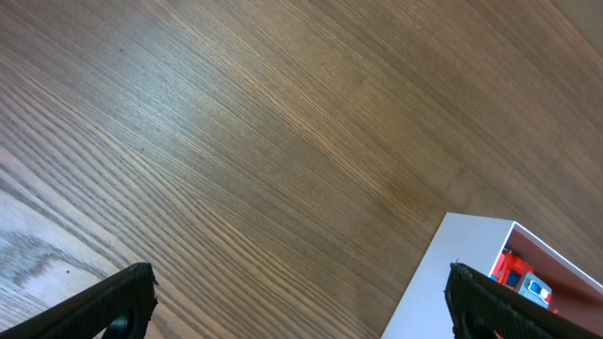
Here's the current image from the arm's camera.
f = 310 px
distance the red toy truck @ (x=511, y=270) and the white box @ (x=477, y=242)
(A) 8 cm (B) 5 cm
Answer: (B)
